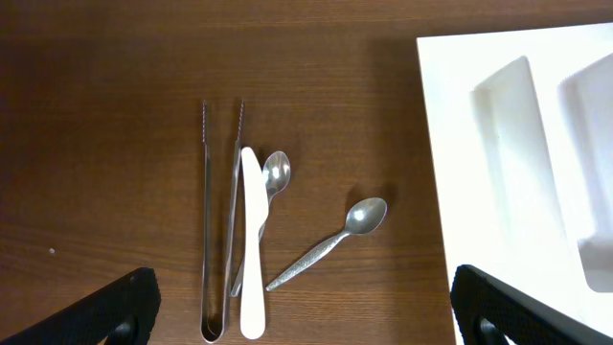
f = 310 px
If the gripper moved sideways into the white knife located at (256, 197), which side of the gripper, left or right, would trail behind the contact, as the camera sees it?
right
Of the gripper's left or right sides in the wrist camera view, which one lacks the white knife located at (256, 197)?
right
